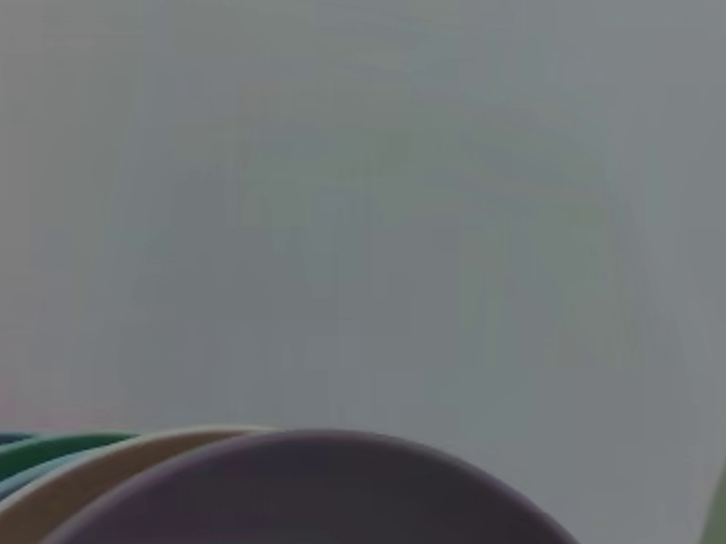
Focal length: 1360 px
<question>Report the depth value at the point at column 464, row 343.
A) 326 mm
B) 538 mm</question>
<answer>B) 538 mm</answer>
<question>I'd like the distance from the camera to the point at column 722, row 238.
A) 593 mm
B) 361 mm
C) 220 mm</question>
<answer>A) 593 mm</answer>
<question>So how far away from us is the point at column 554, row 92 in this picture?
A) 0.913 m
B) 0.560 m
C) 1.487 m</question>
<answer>B) 0.560 m</answer>
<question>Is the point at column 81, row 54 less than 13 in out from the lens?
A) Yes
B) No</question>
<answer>B) No</answer>
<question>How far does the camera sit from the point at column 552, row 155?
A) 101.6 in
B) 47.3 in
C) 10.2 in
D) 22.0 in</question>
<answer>D) 22.0 in</answer>
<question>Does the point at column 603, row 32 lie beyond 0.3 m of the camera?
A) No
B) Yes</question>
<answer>B) Yes</answer>
